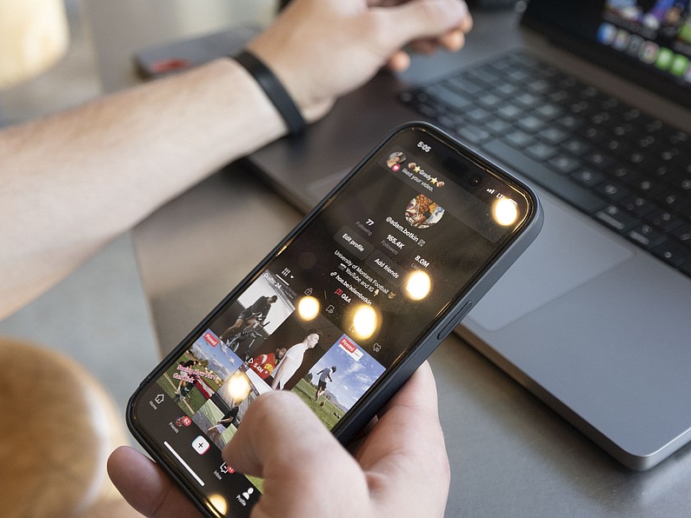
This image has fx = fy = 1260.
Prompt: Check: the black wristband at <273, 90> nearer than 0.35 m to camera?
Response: no

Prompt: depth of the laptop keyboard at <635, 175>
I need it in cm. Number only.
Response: 62.6

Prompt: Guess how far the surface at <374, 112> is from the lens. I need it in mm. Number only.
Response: 684

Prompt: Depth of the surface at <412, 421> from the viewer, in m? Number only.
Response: 0.479

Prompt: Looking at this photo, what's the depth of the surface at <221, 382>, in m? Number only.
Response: 0.508

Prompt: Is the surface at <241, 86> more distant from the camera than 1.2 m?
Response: no

